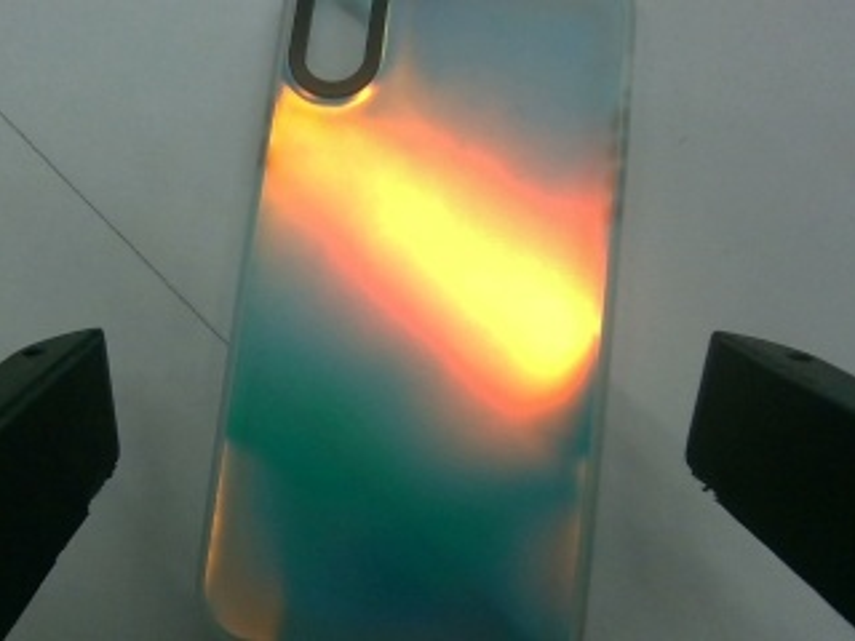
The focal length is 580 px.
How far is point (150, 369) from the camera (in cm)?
12.6
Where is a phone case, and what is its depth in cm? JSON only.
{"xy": [423, 348], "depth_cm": 12.2}
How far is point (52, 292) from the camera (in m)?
0.130
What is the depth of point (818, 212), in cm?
12.1
